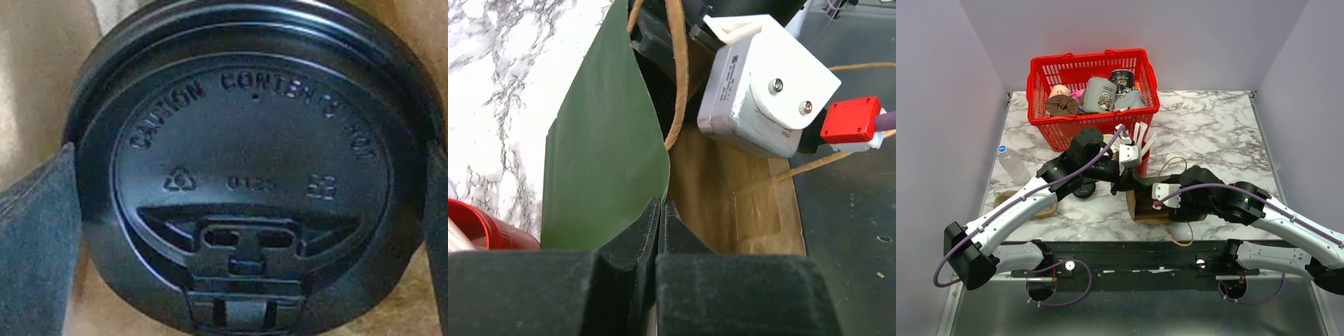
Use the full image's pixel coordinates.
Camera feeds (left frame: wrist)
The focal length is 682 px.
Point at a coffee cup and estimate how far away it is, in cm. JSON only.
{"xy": [256, 156], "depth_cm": 13.4}
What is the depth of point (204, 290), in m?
0.14
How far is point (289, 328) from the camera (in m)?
0.15
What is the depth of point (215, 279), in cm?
14.2
